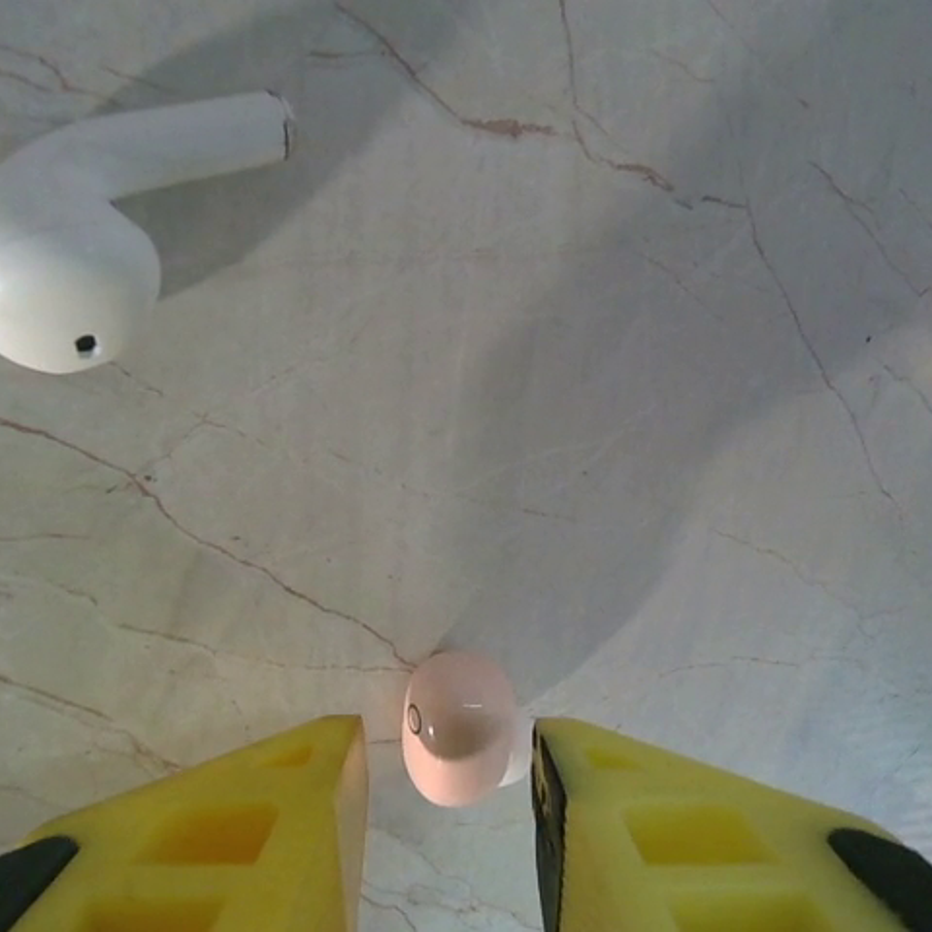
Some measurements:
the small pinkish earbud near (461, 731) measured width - 1.7 centimetres
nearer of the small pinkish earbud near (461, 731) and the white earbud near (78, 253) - The white earbud
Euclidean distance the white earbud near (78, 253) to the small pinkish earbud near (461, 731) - 7.1 centimetres
